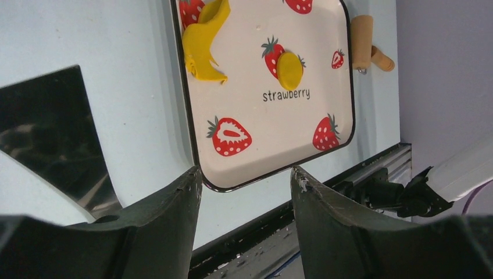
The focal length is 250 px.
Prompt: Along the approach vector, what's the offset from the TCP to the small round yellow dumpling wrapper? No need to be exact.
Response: 237 mm.

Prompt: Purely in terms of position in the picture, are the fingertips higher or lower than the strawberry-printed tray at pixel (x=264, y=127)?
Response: The fingertips are lower in the picture.

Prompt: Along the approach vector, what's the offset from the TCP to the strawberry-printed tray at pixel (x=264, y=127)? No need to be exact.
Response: 151 mm.

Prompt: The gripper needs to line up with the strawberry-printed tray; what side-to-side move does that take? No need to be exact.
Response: Around 24 mm right.

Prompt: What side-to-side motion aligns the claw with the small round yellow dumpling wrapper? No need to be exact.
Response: Close to 64 mm right.

